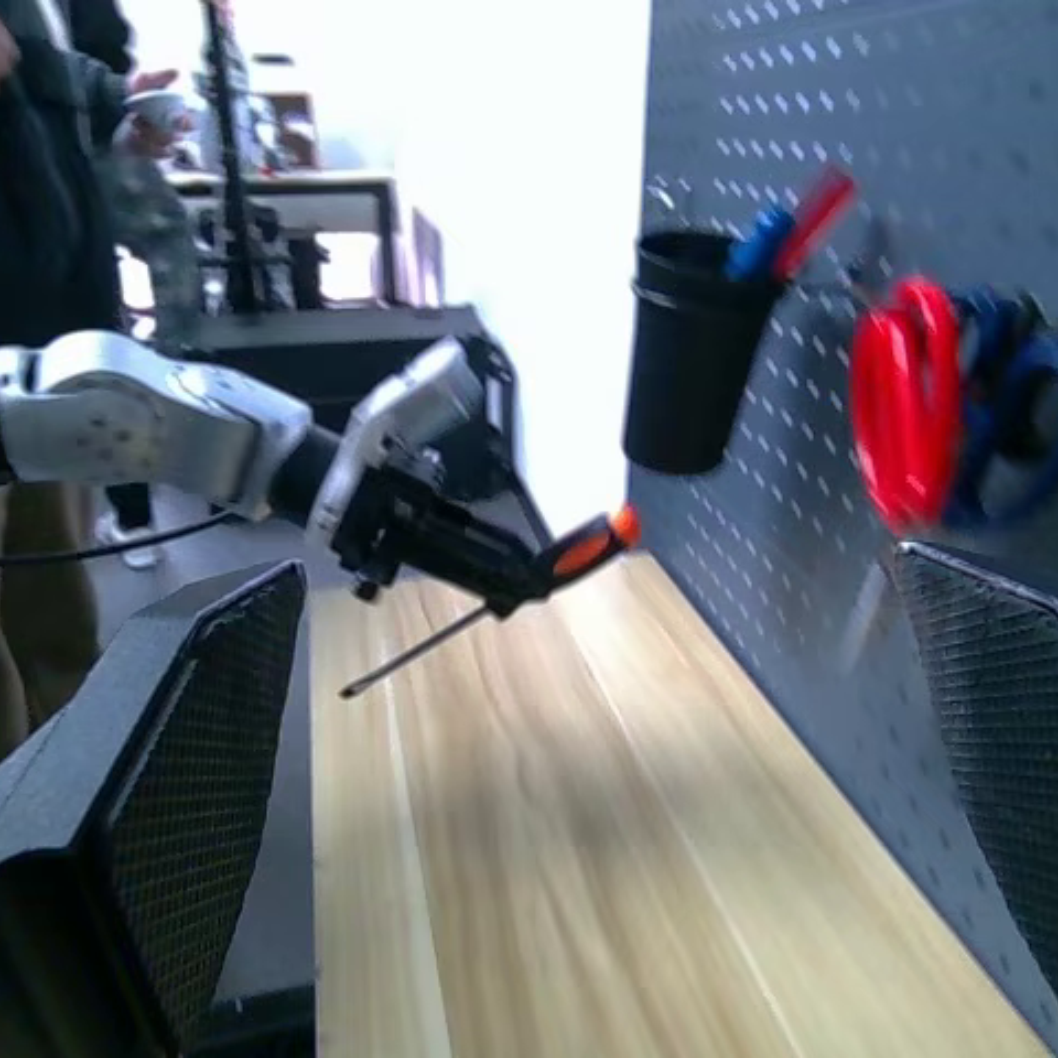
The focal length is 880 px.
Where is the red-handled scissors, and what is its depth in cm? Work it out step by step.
Pixel: (904, 373)
Edges: (903, 283), (909, 528)
Apparent span = sqrt((909 - 903)**2 + (528 - 283)**2) = 245 px
Actual span ~ 8.8 cm
Distance = focal length * actual span / apparent span = 880 * 8.8 / 245 = 31.6 cm
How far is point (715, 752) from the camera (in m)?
0.516
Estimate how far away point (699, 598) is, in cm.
69.0
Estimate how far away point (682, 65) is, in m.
0.574
